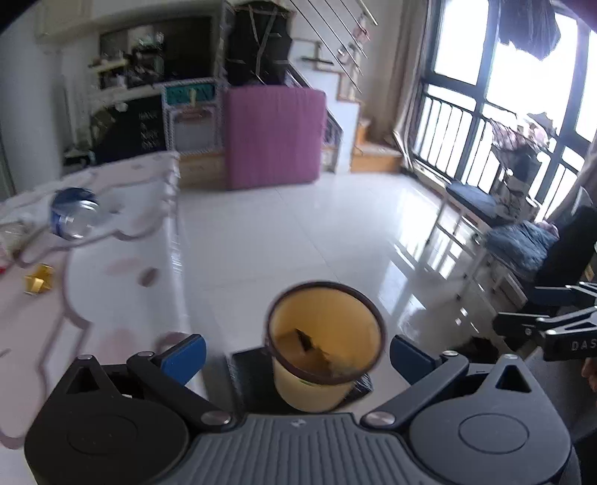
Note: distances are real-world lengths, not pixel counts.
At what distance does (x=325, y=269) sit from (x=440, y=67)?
2409 millimetres

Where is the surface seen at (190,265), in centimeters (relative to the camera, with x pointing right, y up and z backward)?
(-55.1, 3.1, -137.9)

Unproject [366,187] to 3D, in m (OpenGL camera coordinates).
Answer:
(0.597, 0.727, -2.283)

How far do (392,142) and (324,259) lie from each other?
1.860 m

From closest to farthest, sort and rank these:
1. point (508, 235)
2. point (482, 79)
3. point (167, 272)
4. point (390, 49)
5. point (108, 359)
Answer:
point (108, 359) < point (167, 272) < point (508, 235) < point (482, 79) < point (390, 49)

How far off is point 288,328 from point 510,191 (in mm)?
1316

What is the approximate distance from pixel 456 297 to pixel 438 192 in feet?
4.679

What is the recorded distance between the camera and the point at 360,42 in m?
1.608

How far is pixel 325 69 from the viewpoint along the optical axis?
67.63 inches

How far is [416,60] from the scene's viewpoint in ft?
6.360

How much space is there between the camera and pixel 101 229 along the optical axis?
0.319m

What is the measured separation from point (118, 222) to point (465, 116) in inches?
105.43

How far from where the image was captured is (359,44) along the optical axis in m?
1.617

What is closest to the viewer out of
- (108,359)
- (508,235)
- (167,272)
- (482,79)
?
(108,359)

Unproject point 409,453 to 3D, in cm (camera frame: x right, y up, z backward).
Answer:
(2.5, -4.0, -4.8)

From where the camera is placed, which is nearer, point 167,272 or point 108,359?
point 108,359

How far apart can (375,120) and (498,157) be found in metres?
1.688

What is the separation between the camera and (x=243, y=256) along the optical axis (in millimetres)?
1473

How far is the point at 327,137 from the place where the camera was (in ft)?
7.102

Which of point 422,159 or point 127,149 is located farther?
point 422,159

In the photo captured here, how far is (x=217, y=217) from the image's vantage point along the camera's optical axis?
67.96 inches

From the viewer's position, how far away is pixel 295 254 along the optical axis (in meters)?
1.513

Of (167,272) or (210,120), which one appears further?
(210,120)
